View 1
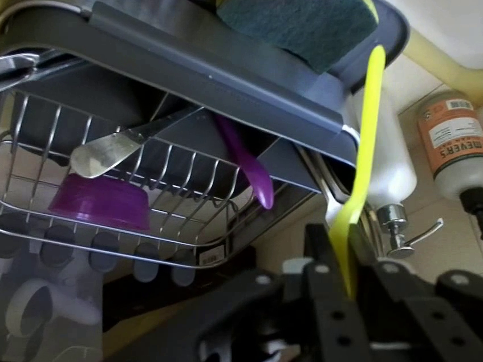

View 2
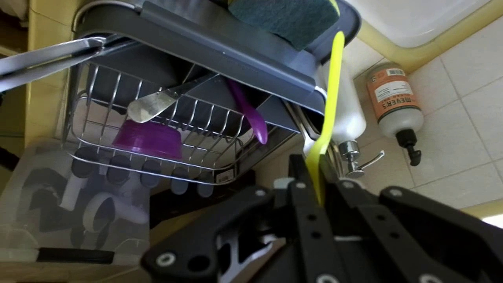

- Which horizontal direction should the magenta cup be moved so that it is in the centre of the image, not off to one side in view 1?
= right
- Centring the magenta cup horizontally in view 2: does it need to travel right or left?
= right
